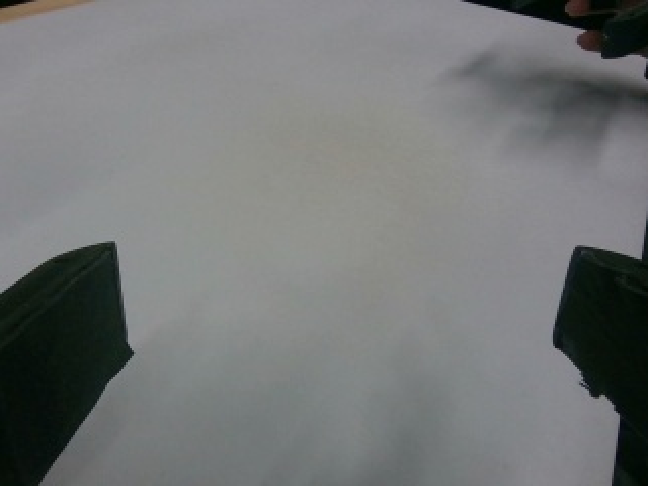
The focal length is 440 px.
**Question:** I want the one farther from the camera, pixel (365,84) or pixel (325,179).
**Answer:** pixel (365,84)

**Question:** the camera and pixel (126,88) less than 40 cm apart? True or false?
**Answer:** True

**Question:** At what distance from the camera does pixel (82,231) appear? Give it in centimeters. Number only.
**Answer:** 20.5

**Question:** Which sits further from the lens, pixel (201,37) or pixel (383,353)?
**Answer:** pixel (201,37)

